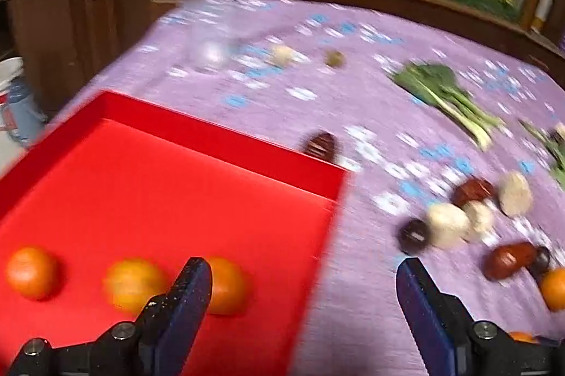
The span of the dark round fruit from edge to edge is 3 cm.
